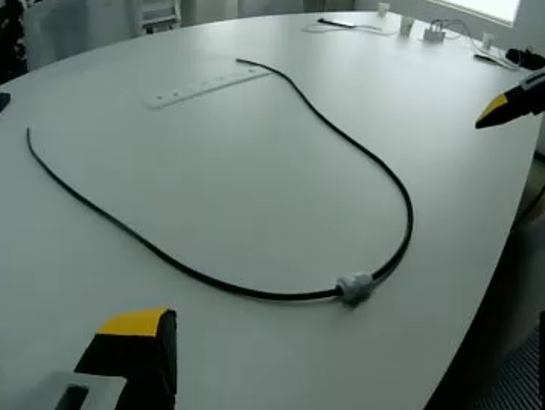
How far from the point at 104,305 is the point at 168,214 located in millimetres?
133

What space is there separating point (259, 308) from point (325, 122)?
358mm

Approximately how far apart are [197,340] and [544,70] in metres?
0.44

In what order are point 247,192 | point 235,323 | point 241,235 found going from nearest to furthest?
point 235,323
point 241,235
point 247,192

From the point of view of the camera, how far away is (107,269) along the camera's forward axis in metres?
0.30

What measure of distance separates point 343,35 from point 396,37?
29.5 centimetres

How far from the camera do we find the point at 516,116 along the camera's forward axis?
0.27 metres

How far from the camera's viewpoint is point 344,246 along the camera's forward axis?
1.087 feet

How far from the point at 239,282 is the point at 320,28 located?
1185 mm

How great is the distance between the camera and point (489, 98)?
712 mm

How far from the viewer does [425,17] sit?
6.934 ft

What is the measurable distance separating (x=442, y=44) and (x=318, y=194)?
129.4cm

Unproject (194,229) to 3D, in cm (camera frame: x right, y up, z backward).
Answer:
(-8.6, -2.7, -34.5)

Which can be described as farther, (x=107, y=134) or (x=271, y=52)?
(x=271, y=52)

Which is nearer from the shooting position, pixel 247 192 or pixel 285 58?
pixel 247 192

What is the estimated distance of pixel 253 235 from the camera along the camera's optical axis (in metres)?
0.34

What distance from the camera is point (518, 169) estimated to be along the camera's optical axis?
0.45 metres

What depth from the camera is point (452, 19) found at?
1.93 metres

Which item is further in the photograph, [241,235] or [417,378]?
[241,235]

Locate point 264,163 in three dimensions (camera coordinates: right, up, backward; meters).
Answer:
(-0.012, 0.055, -0.437)

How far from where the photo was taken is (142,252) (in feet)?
1.04

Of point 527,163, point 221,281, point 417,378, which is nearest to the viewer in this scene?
point 417,378

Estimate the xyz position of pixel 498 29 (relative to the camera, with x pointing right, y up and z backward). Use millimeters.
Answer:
(1606, 1301, -1680)
